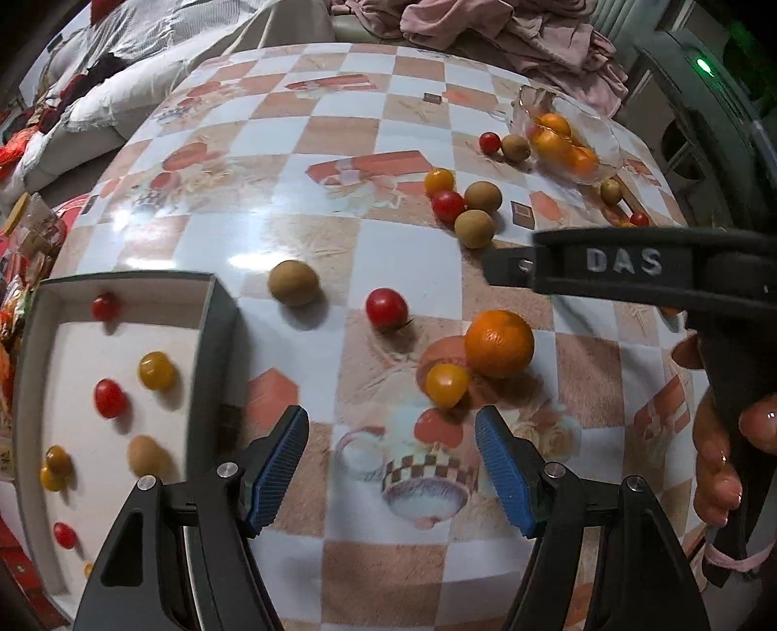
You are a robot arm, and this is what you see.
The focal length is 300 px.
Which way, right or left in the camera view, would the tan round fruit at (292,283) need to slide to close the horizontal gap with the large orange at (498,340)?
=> right
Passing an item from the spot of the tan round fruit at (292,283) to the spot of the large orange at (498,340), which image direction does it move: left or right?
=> right
